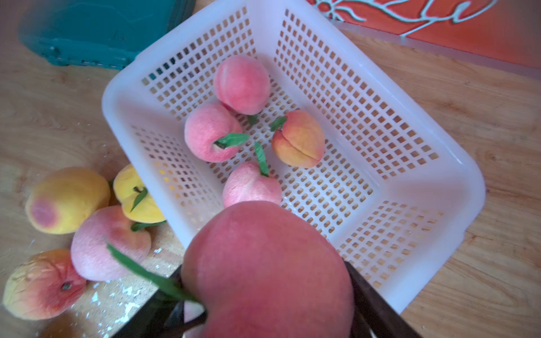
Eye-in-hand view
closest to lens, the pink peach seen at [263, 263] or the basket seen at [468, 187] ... pink peach
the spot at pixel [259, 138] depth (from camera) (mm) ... 302
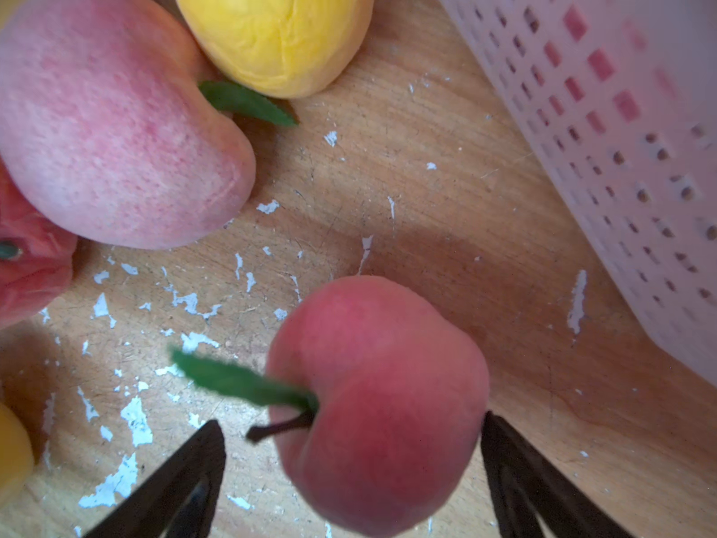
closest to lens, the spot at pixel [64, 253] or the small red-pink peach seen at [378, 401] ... small red-pink peach seen at [378, 401]
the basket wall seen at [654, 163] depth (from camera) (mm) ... 75
